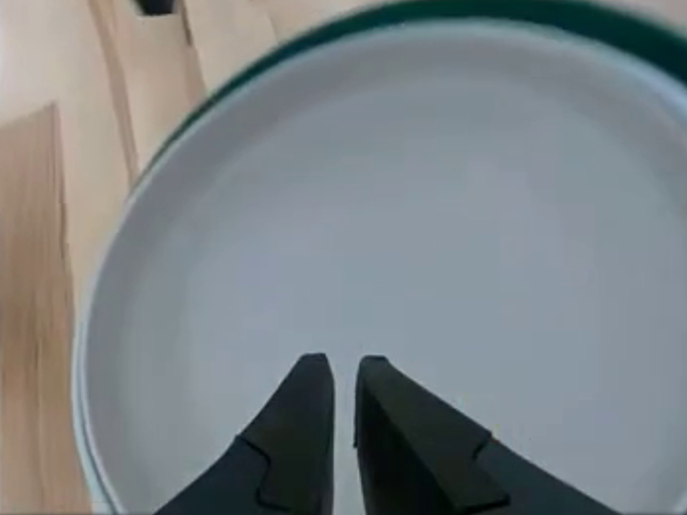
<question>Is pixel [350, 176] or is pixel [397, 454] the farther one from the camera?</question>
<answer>pixel [350, 176]</answer>
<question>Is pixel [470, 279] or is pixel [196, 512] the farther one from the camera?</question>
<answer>pixel [470, 279]</answer>
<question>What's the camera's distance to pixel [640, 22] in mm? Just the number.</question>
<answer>231</answer>
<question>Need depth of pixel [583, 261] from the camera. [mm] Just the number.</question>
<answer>206</answer>
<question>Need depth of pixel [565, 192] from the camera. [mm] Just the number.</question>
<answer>214</answer>
